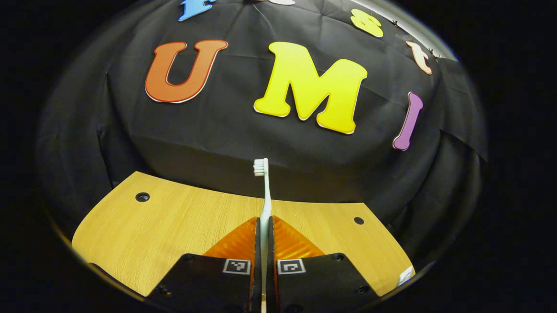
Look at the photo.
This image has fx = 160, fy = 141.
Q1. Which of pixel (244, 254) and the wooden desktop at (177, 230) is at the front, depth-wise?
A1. Pixel (244, 254)

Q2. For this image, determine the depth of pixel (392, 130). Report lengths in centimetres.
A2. Approx. 49.1 cm

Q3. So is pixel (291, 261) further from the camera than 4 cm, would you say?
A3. Yep

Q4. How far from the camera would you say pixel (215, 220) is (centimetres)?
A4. Approx. 37.2 cm

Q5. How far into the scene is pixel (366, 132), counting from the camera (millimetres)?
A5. Approx. 483 mm

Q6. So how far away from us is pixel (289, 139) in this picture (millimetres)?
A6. Approx. 468 mm

